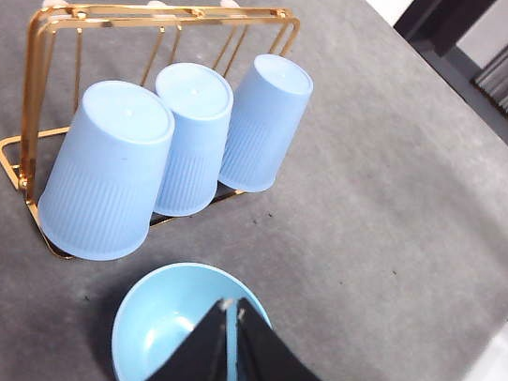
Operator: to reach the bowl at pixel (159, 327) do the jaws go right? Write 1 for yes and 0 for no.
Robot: 0
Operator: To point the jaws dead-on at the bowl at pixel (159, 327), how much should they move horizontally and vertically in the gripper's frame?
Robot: 6 cm left and 13 cm down
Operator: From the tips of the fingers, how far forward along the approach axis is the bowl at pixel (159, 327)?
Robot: ~18 cm
